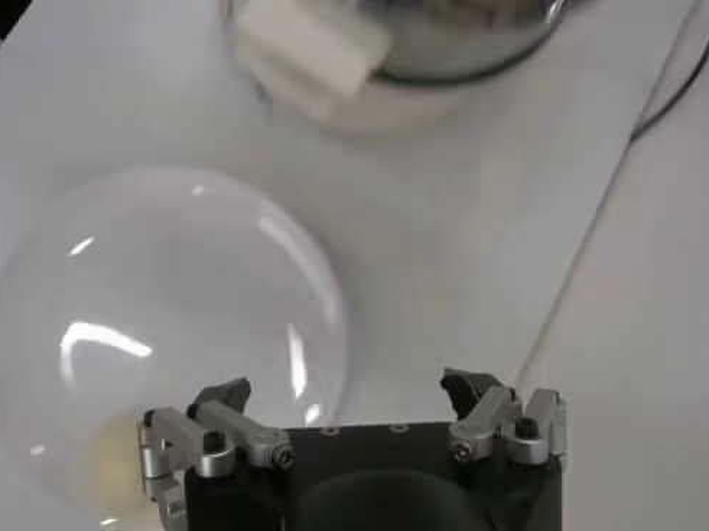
Input: Is the spot at 569,400 located more distant from the camera compared to the spot at 139,225?
1. Yes 2. No
Output: 1. Yes
Input: Is the spot at 217,474 farther from the camera than the spot at 246,97, or is it the other way around?
1. the spot at 246,97 2. the spot at 217,474
Output: 1. the spot at 246,97
Input: Find the depth of the spot at 194,331.
1. 0.11m 2. 0.43m 3. 0.86m 4. 0.22m
Output: 2. 0.43m
